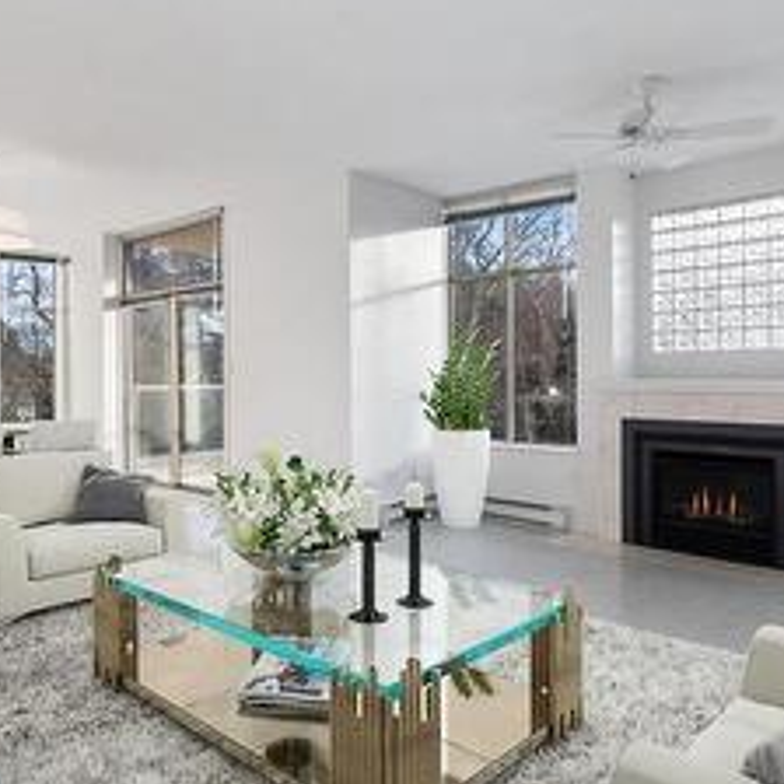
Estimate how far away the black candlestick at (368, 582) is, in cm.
247.3
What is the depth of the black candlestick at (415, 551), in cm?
261.6
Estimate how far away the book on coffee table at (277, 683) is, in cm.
252.3
